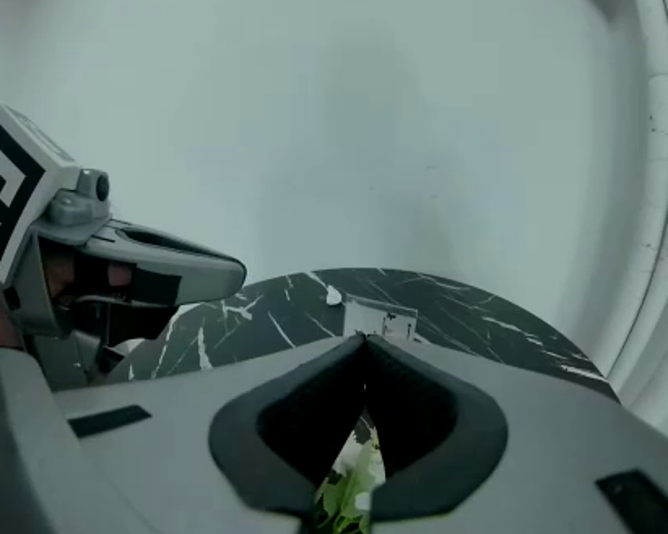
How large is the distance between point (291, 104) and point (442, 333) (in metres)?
0.634

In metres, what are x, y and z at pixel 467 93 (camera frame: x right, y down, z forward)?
(0.321, -0.420, 0.448)

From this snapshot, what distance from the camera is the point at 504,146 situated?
0.481 metres

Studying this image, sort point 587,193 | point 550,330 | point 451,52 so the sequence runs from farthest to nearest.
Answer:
point 587,193 > point 451,52 > point 550,330

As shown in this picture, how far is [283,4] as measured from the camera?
42.9 cm

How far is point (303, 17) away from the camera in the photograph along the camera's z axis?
0.439 metres

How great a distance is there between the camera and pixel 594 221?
0.492 metres

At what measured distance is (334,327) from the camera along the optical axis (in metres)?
0.468

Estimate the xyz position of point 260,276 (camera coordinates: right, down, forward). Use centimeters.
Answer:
(-22.7, 3.3, 76.9)

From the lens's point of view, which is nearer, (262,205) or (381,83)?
(381,83)

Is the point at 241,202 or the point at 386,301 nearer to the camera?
the point at 386,301

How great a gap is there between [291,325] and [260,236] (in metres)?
0.336

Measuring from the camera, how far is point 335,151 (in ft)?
1.894

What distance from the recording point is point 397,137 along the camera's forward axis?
532 millimetres

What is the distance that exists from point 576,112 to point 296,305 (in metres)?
0.890

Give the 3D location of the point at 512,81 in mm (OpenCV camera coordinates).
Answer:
(445, -455, 405)

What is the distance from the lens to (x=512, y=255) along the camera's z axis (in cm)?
59.2

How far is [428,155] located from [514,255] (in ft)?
1.264

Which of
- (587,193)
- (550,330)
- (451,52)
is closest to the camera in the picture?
(550,330)

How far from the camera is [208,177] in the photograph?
0.672m

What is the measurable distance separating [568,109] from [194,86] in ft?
3.542

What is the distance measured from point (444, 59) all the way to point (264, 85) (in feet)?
1.560
